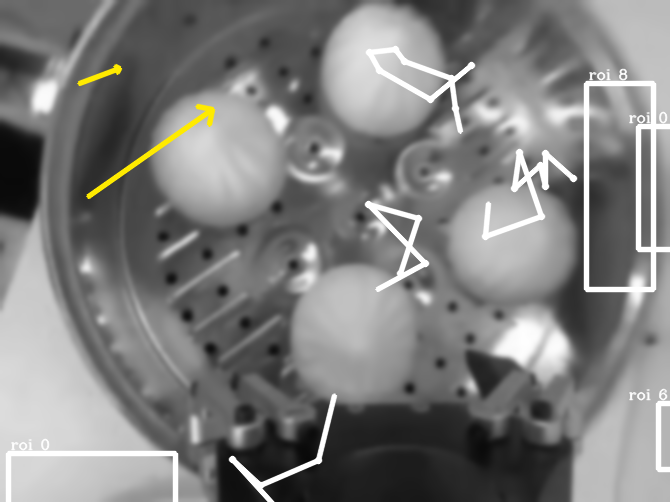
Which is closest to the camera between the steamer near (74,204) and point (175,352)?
steamer near (74,204)
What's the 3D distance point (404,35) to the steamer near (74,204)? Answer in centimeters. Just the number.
19.0
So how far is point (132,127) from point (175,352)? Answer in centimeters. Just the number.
13.0
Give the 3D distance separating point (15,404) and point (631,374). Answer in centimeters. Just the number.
57.4
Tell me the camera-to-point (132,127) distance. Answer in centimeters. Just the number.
26.1
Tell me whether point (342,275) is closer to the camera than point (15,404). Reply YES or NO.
YES.
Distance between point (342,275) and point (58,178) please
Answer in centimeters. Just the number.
13.6
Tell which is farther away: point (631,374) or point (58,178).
point (631,374)
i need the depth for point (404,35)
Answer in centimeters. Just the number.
24.9
